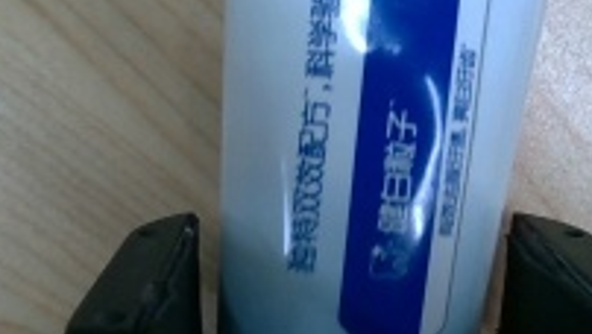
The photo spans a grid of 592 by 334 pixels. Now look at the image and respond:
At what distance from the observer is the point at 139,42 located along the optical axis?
0.357ft

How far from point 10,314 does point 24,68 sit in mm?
46

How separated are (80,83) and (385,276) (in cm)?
6.7

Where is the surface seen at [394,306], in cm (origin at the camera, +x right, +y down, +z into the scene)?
(1.1, 1.6, 7.2)

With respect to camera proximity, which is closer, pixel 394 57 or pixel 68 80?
pixel 394 57

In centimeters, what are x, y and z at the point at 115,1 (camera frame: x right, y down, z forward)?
(-3.0, -2.7, 10.8)

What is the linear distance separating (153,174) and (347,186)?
5.2 cm

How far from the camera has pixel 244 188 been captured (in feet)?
0.244

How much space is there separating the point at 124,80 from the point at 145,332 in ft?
0.183

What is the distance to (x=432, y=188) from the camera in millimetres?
70

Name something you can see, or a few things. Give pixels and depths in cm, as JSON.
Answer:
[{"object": "toothpaste tube", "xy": [367, 168], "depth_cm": 6.9}]

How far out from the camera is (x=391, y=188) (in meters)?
0.070

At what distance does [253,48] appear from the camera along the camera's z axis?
0.072 meters

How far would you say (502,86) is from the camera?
2.81 inches

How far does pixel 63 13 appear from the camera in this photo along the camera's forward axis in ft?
0.357

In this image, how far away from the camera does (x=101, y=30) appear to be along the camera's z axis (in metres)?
0.109

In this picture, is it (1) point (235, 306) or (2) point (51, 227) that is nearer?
(1) point (235, 306)
